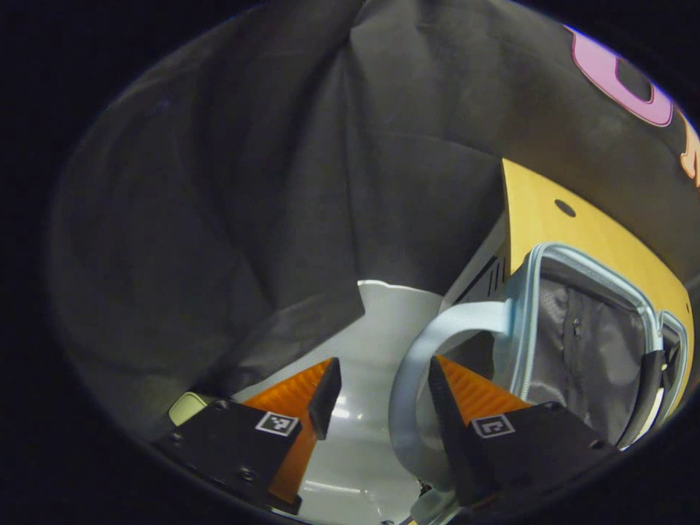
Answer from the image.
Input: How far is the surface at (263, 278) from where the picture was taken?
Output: Roughly 499 mm
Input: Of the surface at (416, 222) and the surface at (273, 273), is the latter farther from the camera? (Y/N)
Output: N
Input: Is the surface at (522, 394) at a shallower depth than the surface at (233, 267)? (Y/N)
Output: Y
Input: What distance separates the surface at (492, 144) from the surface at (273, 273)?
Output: Roughly 596 mm
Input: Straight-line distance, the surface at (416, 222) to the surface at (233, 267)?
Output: Roughly 491 mm
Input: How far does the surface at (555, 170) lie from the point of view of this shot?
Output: Roughly 336 mm
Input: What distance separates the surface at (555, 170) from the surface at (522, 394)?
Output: Roughly 556 mm
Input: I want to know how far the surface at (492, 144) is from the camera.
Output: Roughly 381 mm
